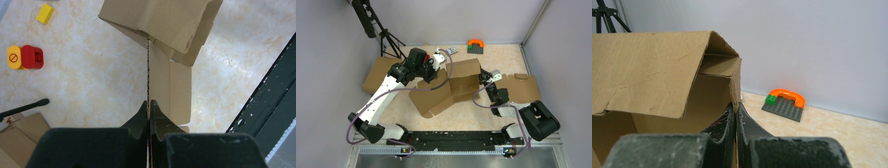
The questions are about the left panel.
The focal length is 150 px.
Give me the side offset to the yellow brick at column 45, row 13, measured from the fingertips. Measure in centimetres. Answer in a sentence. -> For the fingers to line up with the yellow brick at column 45, row 13, the hand should shift 29.0 cm left.
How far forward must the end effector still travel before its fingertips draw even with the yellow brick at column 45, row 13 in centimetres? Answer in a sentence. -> The approach-axis offset between the TCP and the yellow brick at column 45, row 13 is 33.0 cm.
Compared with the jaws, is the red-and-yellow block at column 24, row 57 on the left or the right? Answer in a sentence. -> The lateral correction needed for the red-and-yellow block at column 24, row 57 is to the left.
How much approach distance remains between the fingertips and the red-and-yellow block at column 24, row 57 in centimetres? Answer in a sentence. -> The forward offset of the red-and-yellow block at column 24, row 57 from the gripper's fingertips along the approach axis is 22.7 cm.
